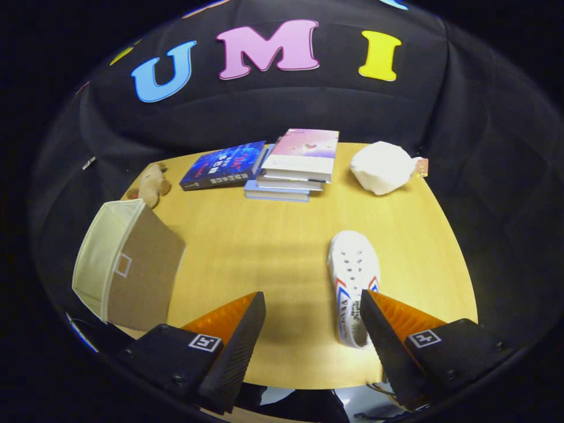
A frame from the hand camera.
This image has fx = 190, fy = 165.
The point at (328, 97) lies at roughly 22.9 in from the camera.
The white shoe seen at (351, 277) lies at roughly 10.1 in from the camera.
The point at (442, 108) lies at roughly 19.3 in from the camera.
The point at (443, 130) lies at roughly 21.5 in from the camera.
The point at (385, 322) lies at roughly 3.2 in from the camera.
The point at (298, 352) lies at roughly 8.8 in from the camera.
